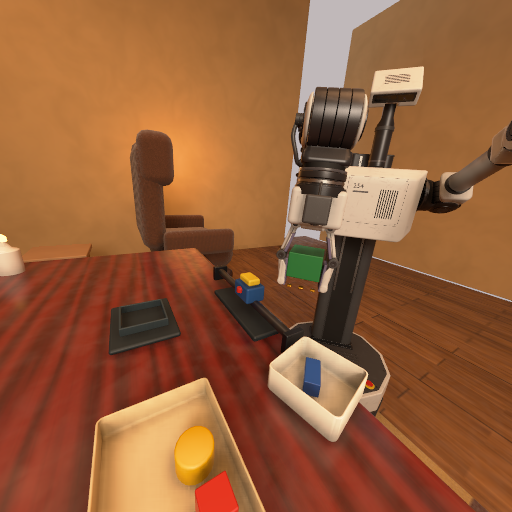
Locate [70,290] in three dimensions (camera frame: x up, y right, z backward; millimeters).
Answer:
(-105, -566, -662)

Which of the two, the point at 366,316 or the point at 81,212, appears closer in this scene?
the point at 366,316

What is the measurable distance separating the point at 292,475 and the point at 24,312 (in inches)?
27.48

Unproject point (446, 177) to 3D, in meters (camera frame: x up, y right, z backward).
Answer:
(0.270, 0.655, -0.746)

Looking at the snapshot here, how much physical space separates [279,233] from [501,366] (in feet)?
10.52

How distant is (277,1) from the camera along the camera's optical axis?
9.777 ft

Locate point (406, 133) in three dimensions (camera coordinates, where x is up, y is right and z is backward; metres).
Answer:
(1.876, 2.305, -3.322)

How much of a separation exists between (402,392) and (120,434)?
154.1 centimetres

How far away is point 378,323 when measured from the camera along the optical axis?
1943mm

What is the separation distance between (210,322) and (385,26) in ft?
17.09

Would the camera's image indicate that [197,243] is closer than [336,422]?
No

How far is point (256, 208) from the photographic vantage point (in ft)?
12.41

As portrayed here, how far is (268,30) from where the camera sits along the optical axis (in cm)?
303.1

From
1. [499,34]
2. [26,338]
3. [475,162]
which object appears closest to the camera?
[26,338]

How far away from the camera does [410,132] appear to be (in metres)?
3.28

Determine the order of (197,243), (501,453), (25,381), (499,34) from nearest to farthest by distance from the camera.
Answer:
(25,381) < (501,453) < (197,243) < (499,34)

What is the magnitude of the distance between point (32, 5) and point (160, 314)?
10.887 ft

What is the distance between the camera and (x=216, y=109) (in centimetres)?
299.3

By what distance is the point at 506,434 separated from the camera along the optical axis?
108.7cm

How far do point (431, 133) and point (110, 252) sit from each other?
4.71 metres

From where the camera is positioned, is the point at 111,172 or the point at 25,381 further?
the point at 111,172

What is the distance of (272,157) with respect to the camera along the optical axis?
3.65 metres

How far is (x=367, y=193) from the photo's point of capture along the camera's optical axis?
0.82 m
